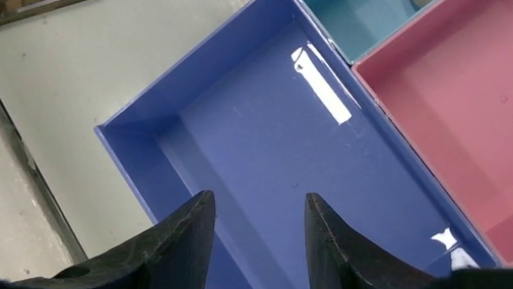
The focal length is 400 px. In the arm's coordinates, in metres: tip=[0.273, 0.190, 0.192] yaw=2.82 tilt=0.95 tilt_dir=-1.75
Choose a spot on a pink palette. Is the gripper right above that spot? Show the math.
Pink palette: pixel (482, 81)
Where the gripper would land: (311, 189)
Gap right in the image ≈ 0.127 m
Gap up in the image ≈ 0.079 m
Image right, in the arm's axes = (cos(yaw), sin(yaw)) = (cos(2.82), sin(2.82)) = (-0.949, 0.316)
Image up, in the arm's axes = (-sin(yaw), cos(yaw)) = (-0.316, -0.949)
Move = gap right · image right + gap up · image up = 0.127 · (-0.949, 0.316) + 0.079 · (-0.316, -0.949) = (-0.145, -0.035) m
Goal = tip + move = (0.273, 0.190) + (-0.145, -0.035) = (0.128, 0.155) m
Length of the move = √((-0.145)² + (-0.035)²) = 0.149 m
Lined up (within 0.02 m)? 0.149 ≥ 0.02, so no
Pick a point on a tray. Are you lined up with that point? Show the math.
Tray: pixel (260, 120)
Where the gripper would land: (311, 189)
Gap right in the image ≈ -0.042 m
Gap up in the image ≈ 0.056 m
Image right, in the arm's axes = (cos(yaw), sin(yaw)) = (cos(2.82), sin(2.82)) = (-0.949, 0.316)
Image up, in the arm's axes = (-sin(yaw), cos(yaw)) = (-0.316, -0.949)
Move = gap right · image right + gap up · image up = -0.042 · (-0.949, 0.316) + 0.056 · (-0.316, -0.949) = (0.022, -0.066) m
Goal = tip + move = (0.273, 0.190) + (0.022, -0.066) = (0.295, 0.124) m
Length of the move = √(0.022² + (-0.066)²) = 0.070 m
Lined up (within 0.02 m)? 0.070 ≥ 0.02, so no
